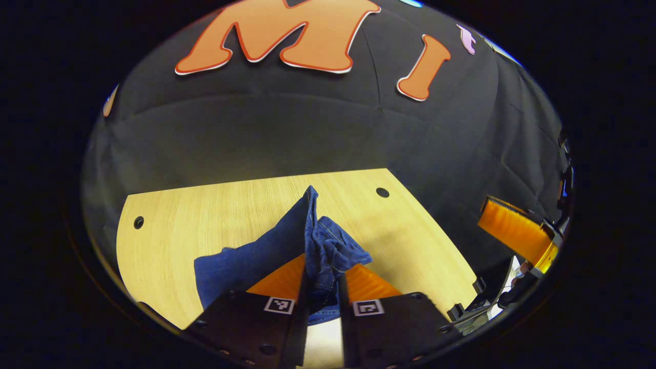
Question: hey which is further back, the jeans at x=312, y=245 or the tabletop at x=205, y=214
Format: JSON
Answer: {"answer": "tabletop"}

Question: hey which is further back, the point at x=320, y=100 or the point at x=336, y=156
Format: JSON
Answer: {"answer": "point at x=336, y=156"}

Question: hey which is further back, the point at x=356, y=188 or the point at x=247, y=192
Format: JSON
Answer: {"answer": "point at x=356, y=188"}

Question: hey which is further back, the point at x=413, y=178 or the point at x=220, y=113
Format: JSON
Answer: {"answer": "point at x=413, y=178"}

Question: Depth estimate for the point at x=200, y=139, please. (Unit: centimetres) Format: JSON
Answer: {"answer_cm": 28.1}

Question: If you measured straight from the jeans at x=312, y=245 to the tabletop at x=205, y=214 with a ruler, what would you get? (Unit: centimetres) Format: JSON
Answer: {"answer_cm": 40.4}

